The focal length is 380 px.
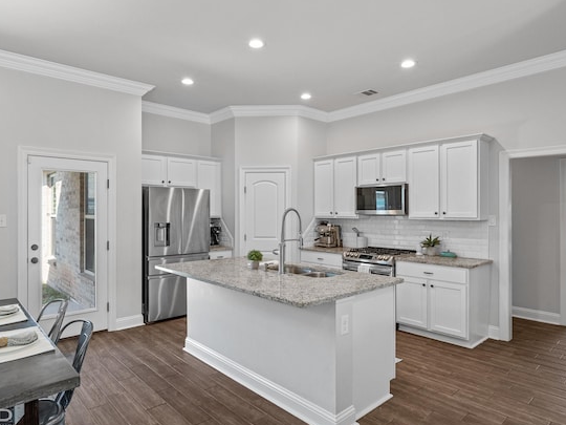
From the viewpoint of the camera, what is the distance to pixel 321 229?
5.87m

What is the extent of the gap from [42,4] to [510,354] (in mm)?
5206

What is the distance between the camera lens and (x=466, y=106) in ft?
15.2

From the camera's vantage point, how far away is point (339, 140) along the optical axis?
606 cm

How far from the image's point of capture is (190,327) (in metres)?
3.90

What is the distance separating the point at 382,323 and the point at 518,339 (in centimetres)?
244

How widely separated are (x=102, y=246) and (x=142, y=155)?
1323mm

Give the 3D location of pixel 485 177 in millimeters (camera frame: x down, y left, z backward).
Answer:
(-388, -2273, -4340)

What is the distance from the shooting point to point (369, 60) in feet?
13.2

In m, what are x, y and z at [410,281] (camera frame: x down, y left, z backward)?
(0.80, -1.47, -4.47)

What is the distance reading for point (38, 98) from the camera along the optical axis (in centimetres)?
402

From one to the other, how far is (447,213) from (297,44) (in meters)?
2.53

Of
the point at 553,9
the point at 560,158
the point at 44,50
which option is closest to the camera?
the point at 553,9

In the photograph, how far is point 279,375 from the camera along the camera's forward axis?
113 inches

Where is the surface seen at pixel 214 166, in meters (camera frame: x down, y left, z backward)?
(-0.72, 1.08, -5.98)

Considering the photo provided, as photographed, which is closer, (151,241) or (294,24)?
(294,24)

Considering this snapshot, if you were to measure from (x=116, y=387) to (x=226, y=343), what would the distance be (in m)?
0.94

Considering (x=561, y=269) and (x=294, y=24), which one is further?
(x=561, y=269)

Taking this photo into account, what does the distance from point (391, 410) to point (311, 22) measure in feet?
10.1

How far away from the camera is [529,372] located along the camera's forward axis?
11.3ft

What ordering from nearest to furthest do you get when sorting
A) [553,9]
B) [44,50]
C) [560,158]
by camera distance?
[553,9] < [44,50] < [560,158]

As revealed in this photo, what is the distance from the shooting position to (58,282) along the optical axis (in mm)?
4163

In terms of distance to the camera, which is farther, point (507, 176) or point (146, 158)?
point (146, 158)
